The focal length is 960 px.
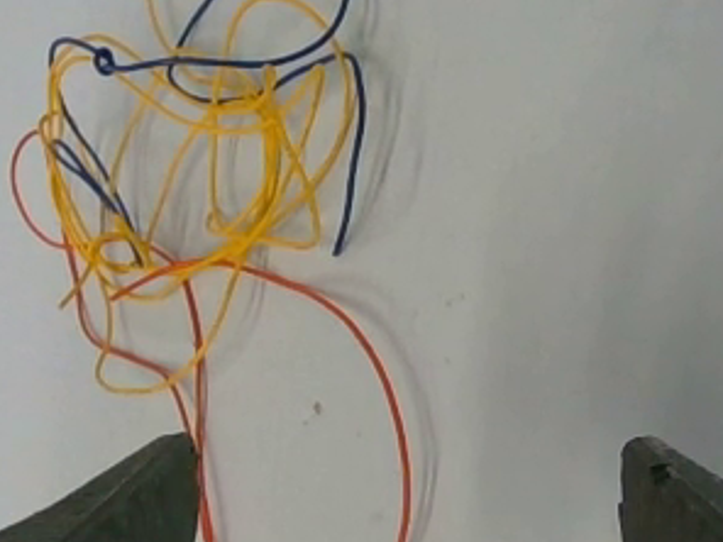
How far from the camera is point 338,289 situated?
0.276m

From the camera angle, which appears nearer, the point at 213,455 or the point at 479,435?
the point at 479,435

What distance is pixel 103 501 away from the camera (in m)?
0.111

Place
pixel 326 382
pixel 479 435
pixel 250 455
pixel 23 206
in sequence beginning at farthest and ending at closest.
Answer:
pixel 23 206 → pixel 250 455 → pixel 326 382 → pixel 479 435

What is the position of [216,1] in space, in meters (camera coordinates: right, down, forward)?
(-0.050, -0.093, 0.341)

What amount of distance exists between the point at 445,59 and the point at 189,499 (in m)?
0.150

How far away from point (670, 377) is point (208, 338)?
171 mm

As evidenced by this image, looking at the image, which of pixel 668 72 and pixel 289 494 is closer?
pixel 668 72

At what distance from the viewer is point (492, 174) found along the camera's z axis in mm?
237

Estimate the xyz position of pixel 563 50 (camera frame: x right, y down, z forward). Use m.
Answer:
(0.047, -0.051, 0.225)

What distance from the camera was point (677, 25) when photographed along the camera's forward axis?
0.203 meters

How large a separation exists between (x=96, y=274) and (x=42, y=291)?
5.3 centimetres

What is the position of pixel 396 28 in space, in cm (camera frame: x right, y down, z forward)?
(1.0, -6.7, 27.0)

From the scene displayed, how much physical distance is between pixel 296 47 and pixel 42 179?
18.0 centimetres

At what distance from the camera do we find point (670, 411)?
192mm

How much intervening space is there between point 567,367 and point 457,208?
53 mm

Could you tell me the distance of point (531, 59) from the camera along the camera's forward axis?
0.763 ft

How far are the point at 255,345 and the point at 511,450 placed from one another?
10.7 cm

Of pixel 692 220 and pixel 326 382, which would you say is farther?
pixel 326 382

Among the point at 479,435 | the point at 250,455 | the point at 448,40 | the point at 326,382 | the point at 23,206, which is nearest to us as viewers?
the point at 479,435

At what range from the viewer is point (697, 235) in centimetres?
19.3

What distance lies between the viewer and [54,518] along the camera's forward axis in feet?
0.350

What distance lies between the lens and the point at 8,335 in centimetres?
44.7
